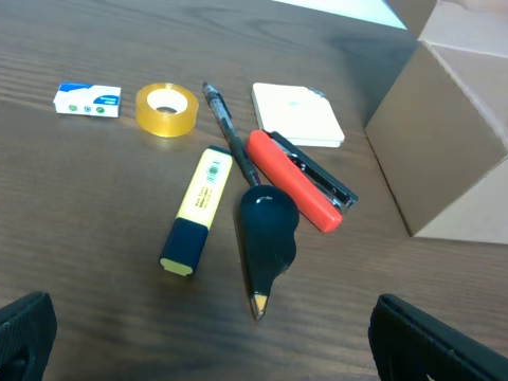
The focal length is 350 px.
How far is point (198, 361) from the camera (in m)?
0.195
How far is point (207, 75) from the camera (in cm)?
37.5
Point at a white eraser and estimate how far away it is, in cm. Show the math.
Pixel: (82, 98)
Opposite edges: (55, 97), (119, 102)
Size in the image = √((119 - 55)² + (102 - 97)²) = 64 px
Actual size ≈ 5.3 cm
Depth = focal length × actual size / size in the image = 350 × 5.3 / 64 = 29.0 cm
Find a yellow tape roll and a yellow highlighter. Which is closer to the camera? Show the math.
Yellow tape roll: pixel (166, 102), depth ≈ 31.1 cm
Yellow highlighter: pixel (180, 255), depth ≈ 21.7 cm
Depths: 21.7 < 31.1
Closer: yellow highlighter
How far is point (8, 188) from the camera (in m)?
0.242
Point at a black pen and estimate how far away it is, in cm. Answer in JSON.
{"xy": [215, 101], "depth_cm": 33.3}
